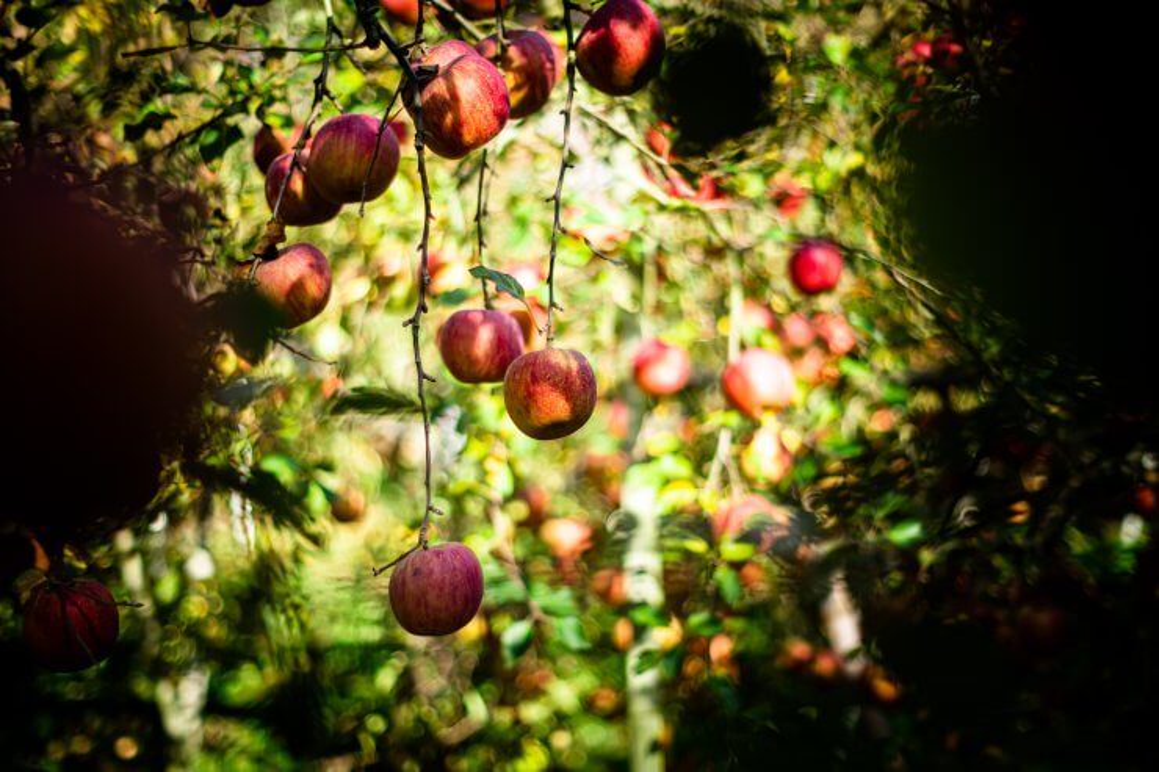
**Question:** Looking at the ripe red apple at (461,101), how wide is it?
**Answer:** 2.7 in

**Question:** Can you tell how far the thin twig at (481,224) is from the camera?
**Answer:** 30.2 in

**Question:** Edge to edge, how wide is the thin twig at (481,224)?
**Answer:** 0.2 in

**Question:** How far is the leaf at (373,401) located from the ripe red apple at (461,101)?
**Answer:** 13.2 in

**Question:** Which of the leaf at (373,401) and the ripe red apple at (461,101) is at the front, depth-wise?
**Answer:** the ripe red apple

